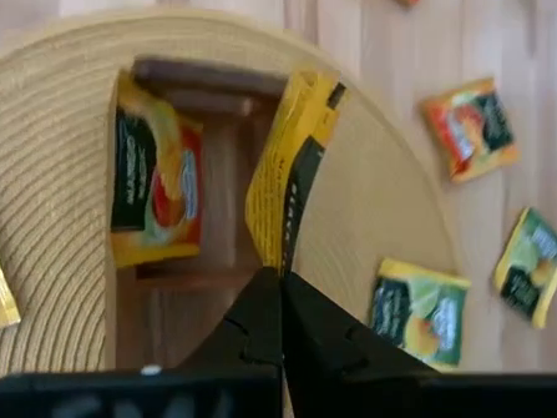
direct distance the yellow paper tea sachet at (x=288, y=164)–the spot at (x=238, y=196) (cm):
11.6
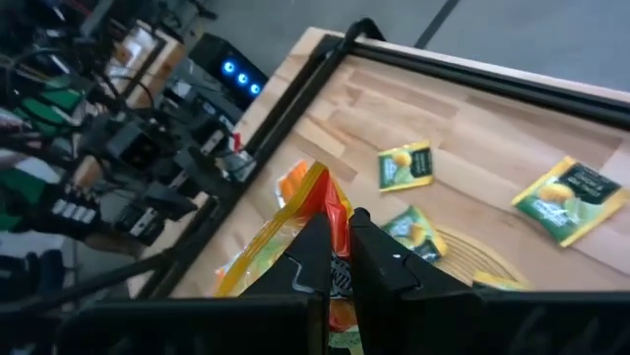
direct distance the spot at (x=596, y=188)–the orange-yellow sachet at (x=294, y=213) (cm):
34.7
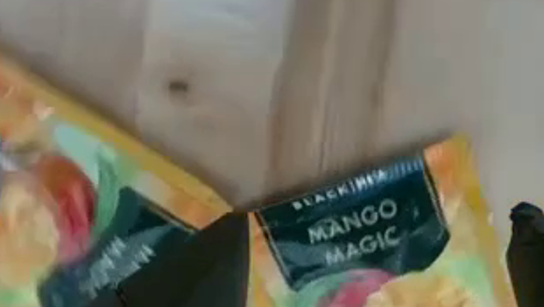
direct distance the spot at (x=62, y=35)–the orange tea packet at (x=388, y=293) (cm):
10.0
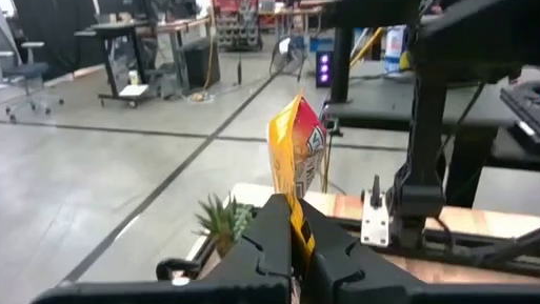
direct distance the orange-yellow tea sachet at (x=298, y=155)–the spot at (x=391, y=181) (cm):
244.4
